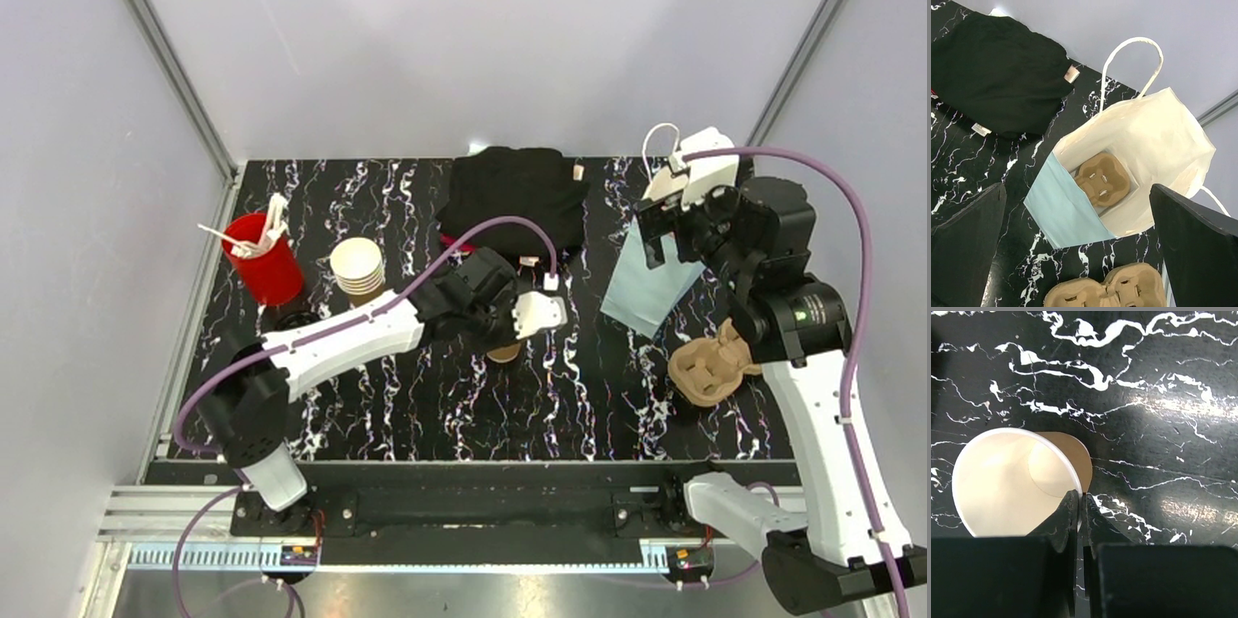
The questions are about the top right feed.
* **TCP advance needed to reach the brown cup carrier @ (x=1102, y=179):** 23.9 centimeters
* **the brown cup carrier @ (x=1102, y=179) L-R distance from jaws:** Right by 5.2 centimeters
